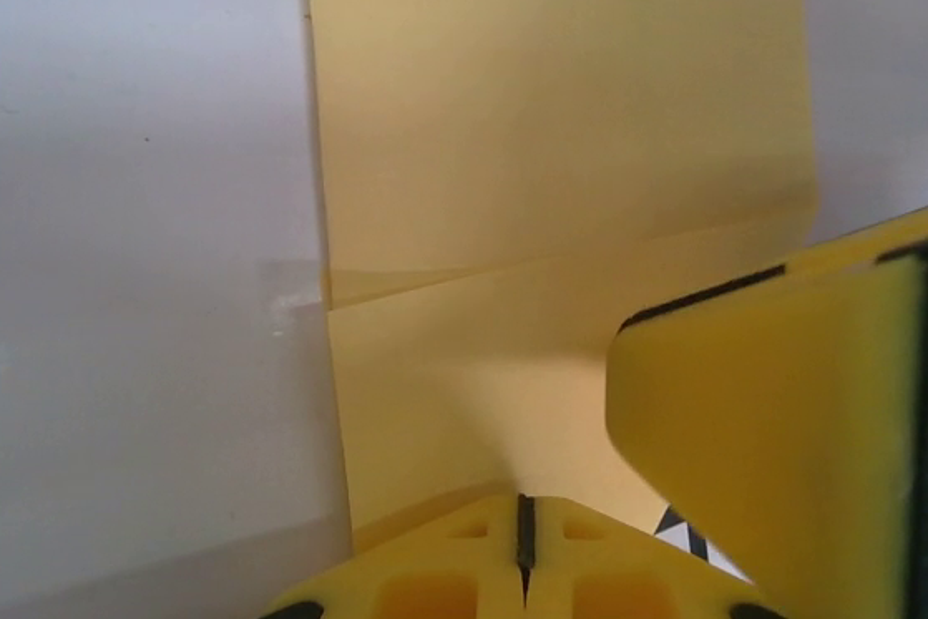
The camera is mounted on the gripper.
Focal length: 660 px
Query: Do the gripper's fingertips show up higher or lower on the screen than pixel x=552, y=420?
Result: Lower
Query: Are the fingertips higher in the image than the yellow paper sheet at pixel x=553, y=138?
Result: No
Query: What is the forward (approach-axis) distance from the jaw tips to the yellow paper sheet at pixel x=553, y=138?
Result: About 3cm
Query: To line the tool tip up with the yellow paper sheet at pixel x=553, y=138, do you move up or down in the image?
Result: Up
